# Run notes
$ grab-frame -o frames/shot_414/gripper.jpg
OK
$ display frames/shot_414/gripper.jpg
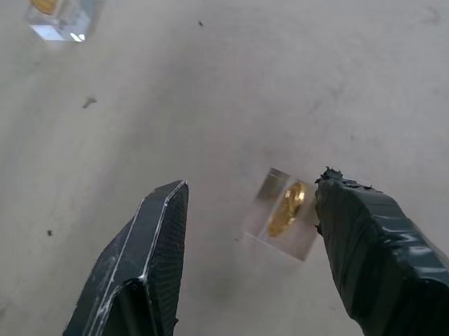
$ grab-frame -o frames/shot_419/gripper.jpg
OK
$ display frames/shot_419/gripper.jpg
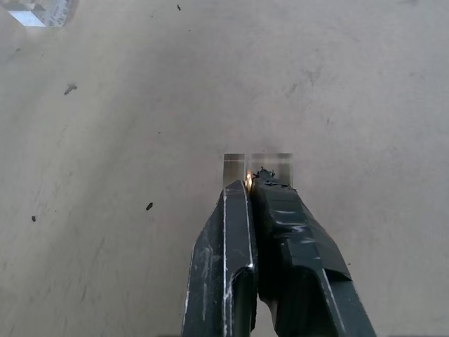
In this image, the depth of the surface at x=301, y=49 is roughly 14.2 cm.
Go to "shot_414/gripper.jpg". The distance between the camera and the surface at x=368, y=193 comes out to 7.8 cm.
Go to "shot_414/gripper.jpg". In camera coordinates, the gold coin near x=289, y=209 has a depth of 12.6 cm.
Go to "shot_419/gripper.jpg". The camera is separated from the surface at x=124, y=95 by 15.4 cm.
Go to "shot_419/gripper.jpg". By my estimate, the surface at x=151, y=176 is 13.1 cm from the camera.
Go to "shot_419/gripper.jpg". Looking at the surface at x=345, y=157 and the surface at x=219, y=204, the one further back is the surface at x=345, y=157.
